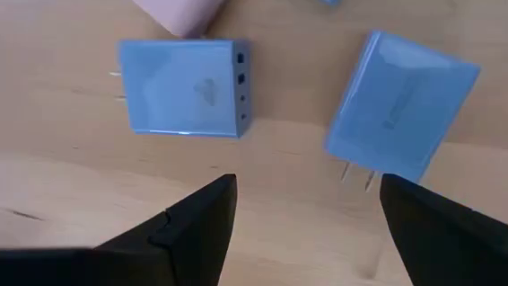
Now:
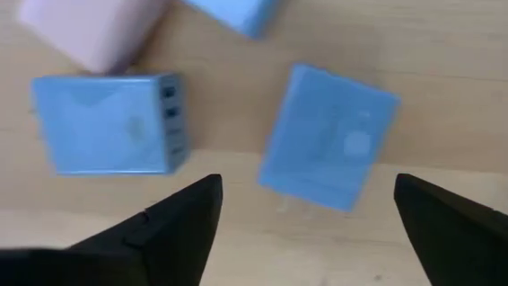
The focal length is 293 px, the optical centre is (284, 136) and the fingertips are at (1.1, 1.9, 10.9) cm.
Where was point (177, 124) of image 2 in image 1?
[244, 91]
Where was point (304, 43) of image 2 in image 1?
[378, 12]
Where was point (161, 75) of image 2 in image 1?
[234, 41]
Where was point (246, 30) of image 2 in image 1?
out of view
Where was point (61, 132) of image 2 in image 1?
[141, 91]
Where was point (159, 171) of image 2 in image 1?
[230, 134]
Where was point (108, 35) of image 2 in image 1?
[189, 0]
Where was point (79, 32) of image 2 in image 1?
out of view
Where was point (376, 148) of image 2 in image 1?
[451, 120]
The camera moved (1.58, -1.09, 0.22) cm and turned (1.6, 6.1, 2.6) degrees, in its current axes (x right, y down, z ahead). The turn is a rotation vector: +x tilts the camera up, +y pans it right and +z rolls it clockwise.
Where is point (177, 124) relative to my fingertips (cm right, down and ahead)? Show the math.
Match in image 1: (244, 91)
Lens distortion: small
With the camera's turn undone = (244, 91) rotated by (-1.6, -6.1, -2.6) degrees = (210, 101)
Parallax in x = 210 - 177 = 33 px
Pixels from centre = 210 - 284 = -74 px
Depth = (focal length * move right - pixels from centre * move ahead) / parallax = (293 * 1.58 - (-74) * 0.22) / 33 = (462.94 - (-16.28)) / 33 = 479.22 / 33 = 14.5 cm
Right of the camera = (x - centre x) * depth / focal length = (177 - 284) * 14.5 / 293 = -5.3 cm
Down from the camera = (y - centre y) * depth / focal length = (124 - 136) * 14.5 / 293 = -0.6 cm
From the fingertips = (right, down, depth) - fingertips = (-5.3, -0.6, 14.5) - (1.1, 1.9, 10.9) = (-6.4, -2.5, 3.6) cm
Between the fingers? no
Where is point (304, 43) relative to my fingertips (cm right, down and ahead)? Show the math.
Match in image 1: (378, 12)
Lens distortion: small
With the camera's turn undone = (378, 12) rotated by (-1.6, -6.1, -2.6) degrees = (339, 21)
Parallax in x = 339 - 304 = 35 px
Pixels from centre = 339 - 284 = 55 px
Depth = (focal length * move right - pixels from centre * move ahead) / parallax = (293 * 1.58 - 55 * 0.22) / 35 = (462.94 - 12.1) / 35 = 450.84 / 35 = 12.9 cm
Right of the camera = (x - centre x) * depth / focal length = (304 - 284) * 12.9 / 293 = 0.9 cm
Down from the camera = (y - centre y) * depth / focal length = (43 - 136) * 12.9 / 293 = -4.1 cm
From the fingertips = (right, down, depth) - fingertips = (0.9, -4.1, 12.9) - (1.1, 1.9, 10.9) = (-0.2, -6.0, 2.0) cm
Between the fingers? no
